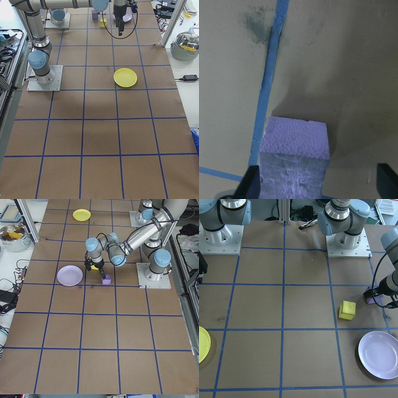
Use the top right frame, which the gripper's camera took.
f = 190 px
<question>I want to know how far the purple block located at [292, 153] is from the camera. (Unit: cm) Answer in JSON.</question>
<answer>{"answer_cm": 15.1}</answer>
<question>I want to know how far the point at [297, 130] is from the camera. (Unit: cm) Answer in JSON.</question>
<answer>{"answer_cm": 18.1}</answer>
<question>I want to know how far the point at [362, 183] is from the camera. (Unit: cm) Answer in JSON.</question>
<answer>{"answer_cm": 23.0}</answer>
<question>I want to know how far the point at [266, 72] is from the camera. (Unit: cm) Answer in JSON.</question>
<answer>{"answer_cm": 18.5}</answer>
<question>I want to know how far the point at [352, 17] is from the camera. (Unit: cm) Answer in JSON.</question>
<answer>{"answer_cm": 15.9}</answer>
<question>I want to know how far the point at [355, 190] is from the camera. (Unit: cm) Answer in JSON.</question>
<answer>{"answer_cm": 23.5}</answer>
